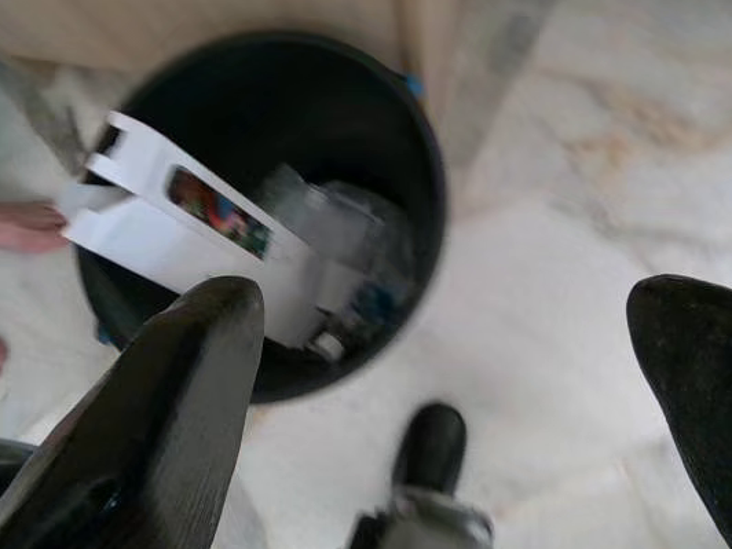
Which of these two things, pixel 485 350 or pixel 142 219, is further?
pixel 485 350

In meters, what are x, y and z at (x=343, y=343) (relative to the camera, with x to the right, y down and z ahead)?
(-0.023, 0.070, 0.569)

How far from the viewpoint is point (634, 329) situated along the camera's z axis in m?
0.101

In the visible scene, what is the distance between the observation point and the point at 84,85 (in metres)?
0.807

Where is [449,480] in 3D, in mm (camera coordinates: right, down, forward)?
(86, 214, 585)

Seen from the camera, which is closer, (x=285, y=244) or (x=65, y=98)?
(x=285, y=244)

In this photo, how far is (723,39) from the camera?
61.5cm

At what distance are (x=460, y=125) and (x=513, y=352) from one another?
0.276 meters

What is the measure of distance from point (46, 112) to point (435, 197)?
720mm

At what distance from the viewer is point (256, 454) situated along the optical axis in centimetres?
65.5

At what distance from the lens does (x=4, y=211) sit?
76.2 centimetres

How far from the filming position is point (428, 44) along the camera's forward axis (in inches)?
17.83

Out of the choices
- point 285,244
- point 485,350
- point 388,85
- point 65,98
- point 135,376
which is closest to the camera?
point 135,376

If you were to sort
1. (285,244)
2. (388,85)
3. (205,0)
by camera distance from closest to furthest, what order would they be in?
(388,85) < (205,0) < (285,244)

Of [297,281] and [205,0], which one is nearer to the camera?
[205,0]

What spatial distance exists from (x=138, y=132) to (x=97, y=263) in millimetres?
106

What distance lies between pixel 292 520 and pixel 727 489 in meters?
0.632

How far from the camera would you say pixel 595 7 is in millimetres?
643

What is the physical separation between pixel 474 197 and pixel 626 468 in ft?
1.106

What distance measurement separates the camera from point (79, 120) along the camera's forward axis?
80.4cm

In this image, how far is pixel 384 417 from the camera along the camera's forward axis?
2.092 ft

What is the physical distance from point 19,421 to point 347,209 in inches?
20.35

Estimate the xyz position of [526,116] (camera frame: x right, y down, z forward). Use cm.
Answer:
(19.1, -18.9, 65.3)
